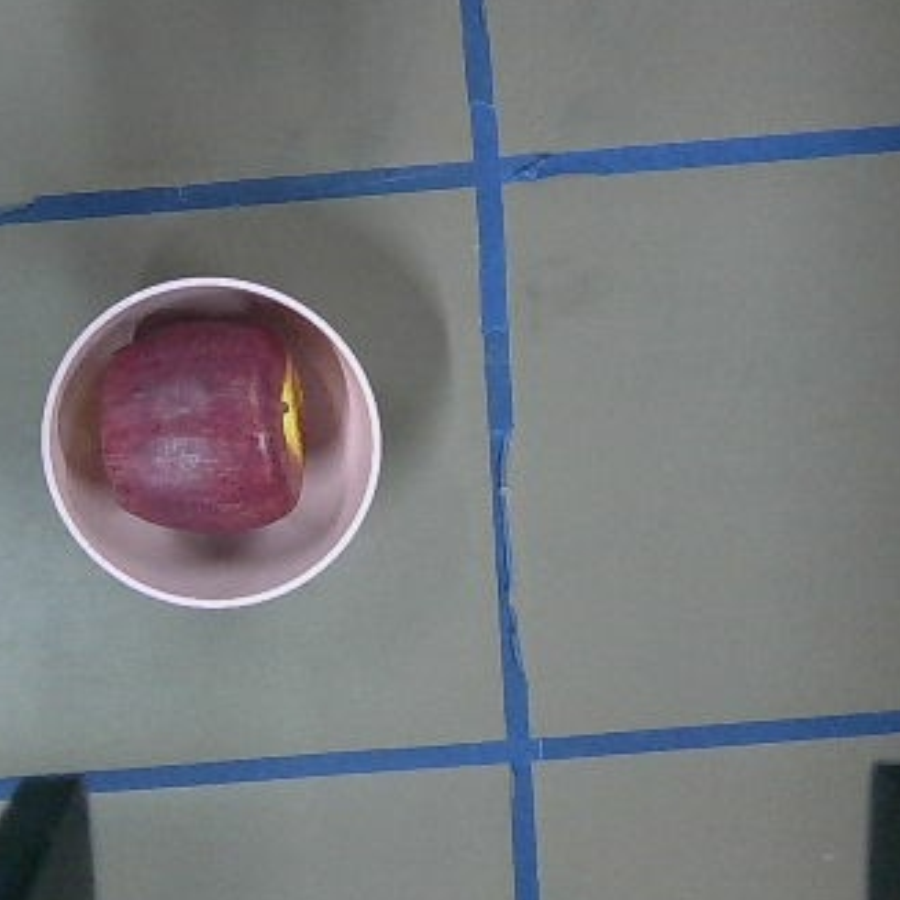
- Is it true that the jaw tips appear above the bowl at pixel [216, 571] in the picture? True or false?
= false
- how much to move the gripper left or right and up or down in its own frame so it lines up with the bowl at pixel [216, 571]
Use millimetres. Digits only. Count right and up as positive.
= (-74, -60)
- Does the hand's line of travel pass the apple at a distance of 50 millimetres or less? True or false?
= false
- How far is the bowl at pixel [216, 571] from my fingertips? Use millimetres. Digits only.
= 321
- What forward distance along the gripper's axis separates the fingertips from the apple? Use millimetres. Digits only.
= 276
